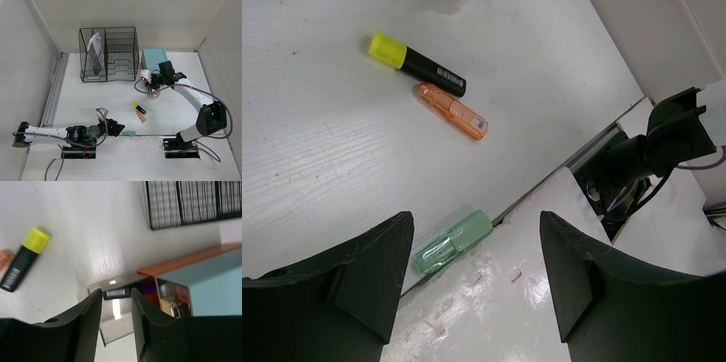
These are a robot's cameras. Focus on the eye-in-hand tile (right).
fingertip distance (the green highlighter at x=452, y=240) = 12.0cm
